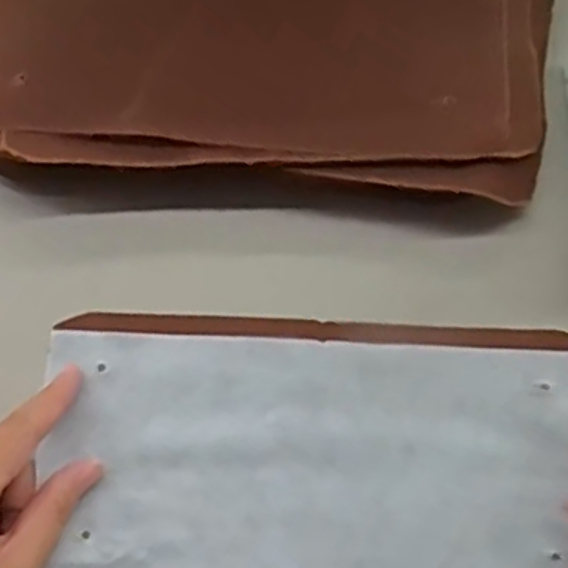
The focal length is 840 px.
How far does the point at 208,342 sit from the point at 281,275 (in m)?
0.049

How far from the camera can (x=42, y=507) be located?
0.341 meters

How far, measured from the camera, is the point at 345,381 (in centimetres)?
38.5

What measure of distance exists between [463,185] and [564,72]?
90 mm

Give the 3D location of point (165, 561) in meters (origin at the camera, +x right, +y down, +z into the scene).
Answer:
(-0.051, 0.121, 0.358)

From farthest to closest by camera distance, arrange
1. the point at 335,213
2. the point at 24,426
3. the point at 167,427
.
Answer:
the point at 335,213
the point at 167,427
the point at 24,426

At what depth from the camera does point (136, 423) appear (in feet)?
1.231

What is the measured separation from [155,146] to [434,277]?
0.148 meters

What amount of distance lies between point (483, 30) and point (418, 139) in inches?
2.52

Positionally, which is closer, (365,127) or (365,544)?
(365,544)

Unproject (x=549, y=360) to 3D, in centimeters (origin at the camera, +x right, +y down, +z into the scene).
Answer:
(12.2, 3.5, 39.5)

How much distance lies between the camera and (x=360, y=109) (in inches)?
15.92

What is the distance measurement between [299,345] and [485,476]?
0.332ft

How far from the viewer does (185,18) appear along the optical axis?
0.411m

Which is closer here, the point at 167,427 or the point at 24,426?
the point at 24,426

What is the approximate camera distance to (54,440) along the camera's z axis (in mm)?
367

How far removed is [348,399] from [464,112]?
0.473 ft

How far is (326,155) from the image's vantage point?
39.7 cm

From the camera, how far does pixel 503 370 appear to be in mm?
394

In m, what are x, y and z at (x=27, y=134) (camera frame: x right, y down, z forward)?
(-0.121, -0.071, 0.389)

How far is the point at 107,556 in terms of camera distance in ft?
1.162

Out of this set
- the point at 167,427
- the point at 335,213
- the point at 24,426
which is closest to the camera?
the point at 24,426
